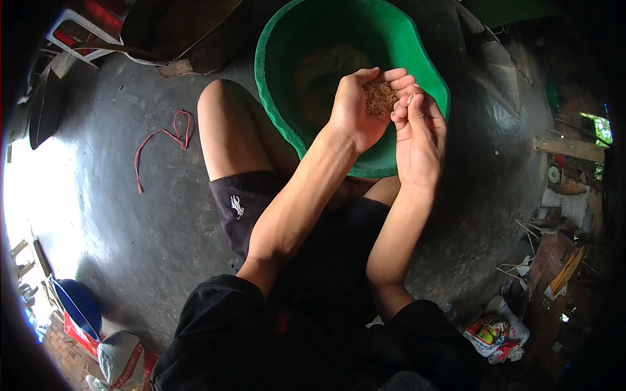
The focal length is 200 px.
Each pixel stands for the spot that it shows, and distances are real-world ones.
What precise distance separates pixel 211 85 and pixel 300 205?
0.971 ft

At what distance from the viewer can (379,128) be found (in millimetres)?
245

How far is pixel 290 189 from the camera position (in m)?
0.27

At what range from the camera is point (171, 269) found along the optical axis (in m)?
0.55

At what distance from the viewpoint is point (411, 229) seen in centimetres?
26.9

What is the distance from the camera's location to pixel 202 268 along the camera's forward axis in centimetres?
57.3

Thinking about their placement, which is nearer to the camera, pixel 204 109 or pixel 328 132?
pixel 328 132

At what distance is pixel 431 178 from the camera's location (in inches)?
8.28

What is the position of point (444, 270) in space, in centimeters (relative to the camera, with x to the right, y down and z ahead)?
(67.2, 38.3, 79.0)

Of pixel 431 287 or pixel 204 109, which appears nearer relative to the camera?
pixel 204 109

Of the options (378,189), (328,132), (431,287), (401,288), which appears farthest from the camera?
(431,287)

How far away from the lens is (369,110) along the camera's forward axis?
241 mm

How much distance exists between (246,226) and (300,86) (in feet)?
1.23

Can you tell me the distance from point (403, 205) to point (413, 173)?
0.06m

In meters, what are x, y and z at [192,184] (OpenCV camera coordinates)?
(-0.343, -0.029, 0.508)

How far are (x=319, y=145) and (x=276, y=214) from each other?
0.372ft

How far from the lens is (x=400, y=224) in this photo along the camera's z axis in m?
0.28

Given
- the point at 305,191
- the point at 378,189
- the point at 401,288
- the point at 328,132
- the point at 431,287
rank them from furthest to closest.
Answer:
the point at 431,287
the point at 378,189
the point at 401,288
the point at 305,191
the point at 328,132

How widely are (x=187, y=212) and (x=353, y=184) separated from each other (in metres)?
0.49

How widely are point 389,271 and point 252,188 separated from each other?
28.8 cm

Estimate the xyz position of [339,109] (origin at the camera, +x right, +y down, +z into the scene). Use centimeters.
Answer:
(3.3, -9.9, 21.7)

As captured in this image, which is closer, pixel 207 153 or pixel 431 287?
pixel 207 153

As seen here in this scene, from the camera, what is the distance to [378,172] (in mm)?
386
